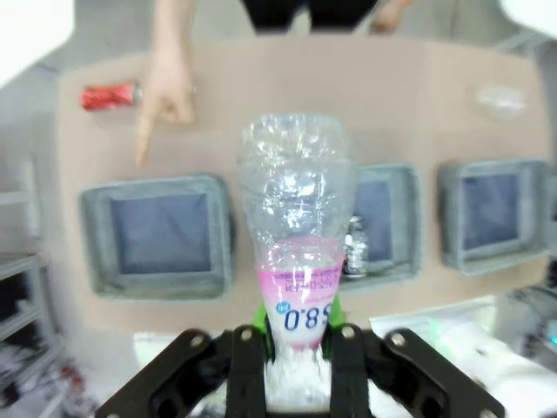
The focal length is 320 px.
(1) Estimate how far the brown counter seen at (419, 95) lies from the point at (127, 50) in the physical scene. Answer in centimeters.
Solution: 150.6
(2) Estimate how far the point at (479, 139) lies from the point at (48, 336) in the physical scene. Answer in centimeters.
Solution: 215.7
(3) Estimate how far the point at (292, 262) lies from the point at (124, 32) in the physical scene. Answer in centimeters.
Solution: 183.9
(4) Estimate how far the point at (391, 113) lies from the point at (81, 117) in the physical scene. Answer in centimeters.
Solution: 65.7
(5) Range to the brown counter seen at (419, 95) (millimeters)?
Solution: 587
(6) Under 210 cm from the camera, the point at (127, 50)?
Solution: Yes
